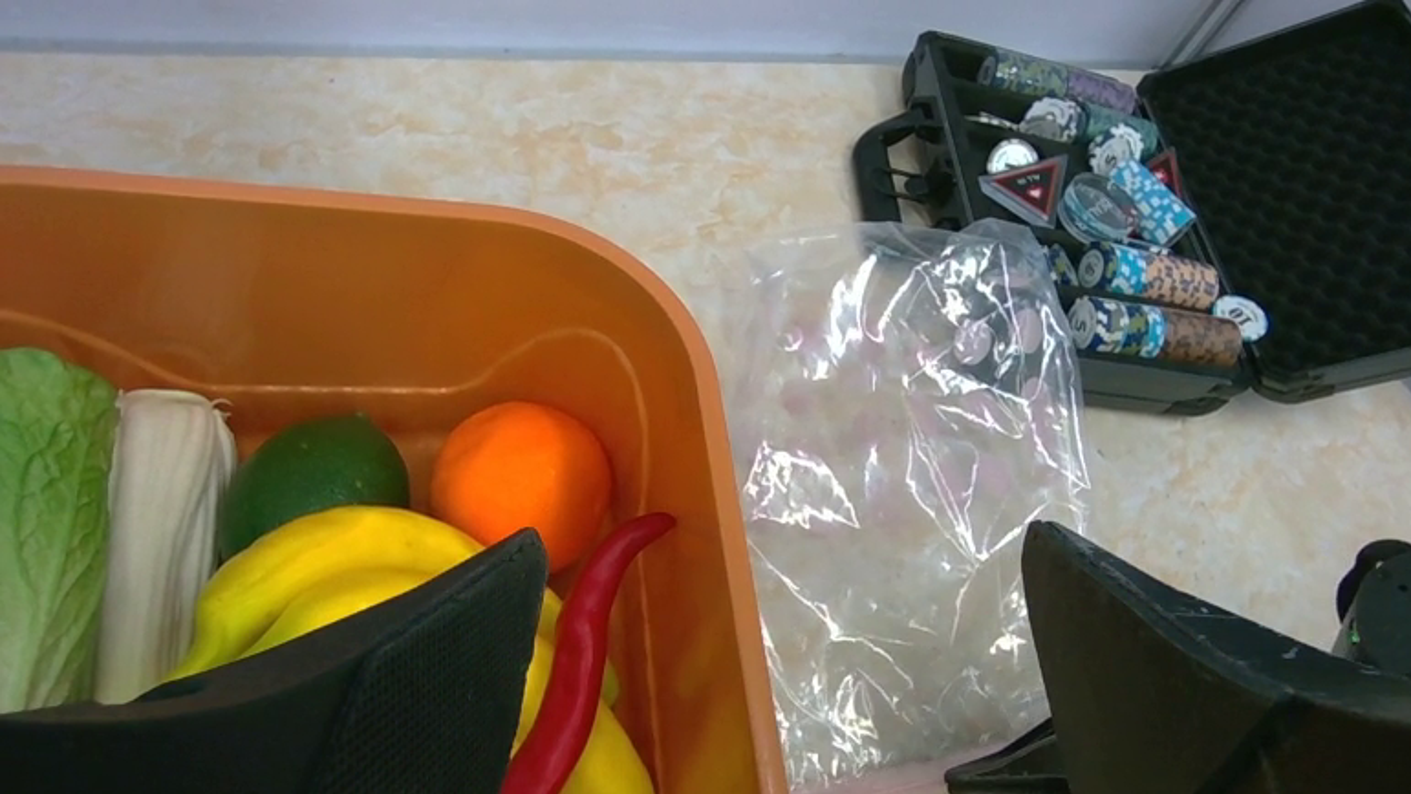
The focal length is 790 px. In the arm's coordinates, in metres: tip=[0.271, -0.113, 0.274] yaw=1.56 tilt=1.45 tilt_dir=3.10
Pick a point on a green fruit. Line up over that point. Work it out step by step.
Green fruit: pixel (326, 465)
Going straight down, the gripper lands at: (646, 756)
Error right in the image ≈ -0.138 m
Error up in the image ≈ 0.091 m
Image right, in the arm's axes = (cos(yaw), sin(yaw)) = (cos(1.56), sin(1.56)) = (0.011, 1.000)
Image up, in the arm's axes = (-sin(yaw), cos(yaw)) = (-1.000, 0.011)
Move = error right * image right + error up * image up = -0.138 * (0.011, 1.000) + 0.091 * (-1.000, 0.011) = (-0.093, -0.137) m
Target = tip + move = (0.271, -0.113) + (-0.093, -0.137) = (0.178, -0.250) m
Length of the move = sqrt((-0.093)^2 + (-0.137)^2) = 0.166 m
Already lined up (within 0.02 m)? 0.166 >= 0.02, so no
